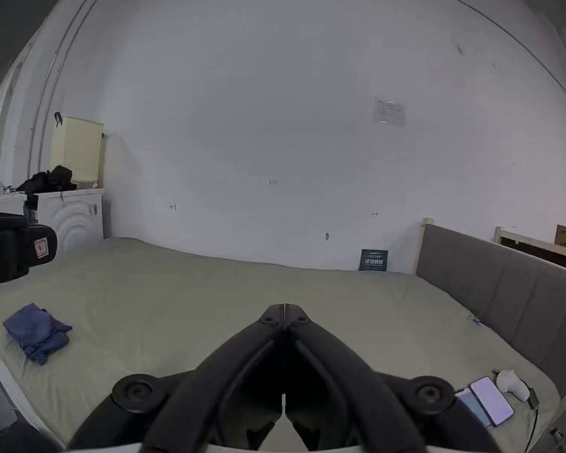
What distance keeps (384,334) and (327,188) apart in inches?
32.02

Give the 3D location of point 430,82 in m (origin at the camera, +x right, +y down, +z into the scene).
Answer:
(1.007, -0.962, 0.975)

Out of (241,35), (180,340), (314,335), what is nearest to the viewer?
(314,335)

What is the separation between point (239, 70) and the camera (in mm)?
1055

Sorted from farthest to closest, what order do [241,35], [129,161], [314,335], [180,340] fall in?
[129,161] → [241,35] → [180,340] → [314,335]

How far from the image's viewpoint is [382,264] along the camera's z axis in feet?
3.939

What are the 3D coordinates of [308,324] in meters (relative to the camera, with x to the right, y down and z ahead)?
(0.011, 0.044, 0.088)

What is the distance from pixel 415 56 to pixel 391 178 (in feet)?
3.097

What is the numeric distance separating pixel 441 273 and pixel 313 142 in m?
0.977

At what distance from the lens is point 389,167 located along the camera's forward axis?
1.112 metres

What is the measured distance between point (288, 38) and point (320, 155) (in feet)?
2.698

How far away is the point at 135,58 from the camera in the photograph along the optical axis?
1043 mm

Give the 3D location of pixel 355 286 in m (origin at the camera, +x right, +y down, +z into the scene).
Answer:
(0.338, 0.284, 0.927)

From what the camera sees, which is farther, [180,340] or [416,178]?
[416,178]

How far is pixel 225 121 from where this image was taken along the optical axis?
3.674ft

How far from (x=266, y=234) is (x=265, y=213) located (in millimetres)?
120

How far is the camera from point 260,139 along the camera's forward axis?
1.130 m

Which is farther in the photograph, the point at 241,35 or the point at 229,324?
the point at 241,35

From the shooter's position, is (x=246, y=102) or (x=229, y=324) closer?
(x=229, y=324)

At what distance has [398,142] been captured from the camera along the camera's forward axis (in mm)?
1081

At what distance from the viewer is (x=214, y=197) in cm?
120.1

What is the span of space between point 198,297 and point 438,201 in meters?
1.430

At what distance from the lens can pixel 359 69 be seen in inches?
39.87
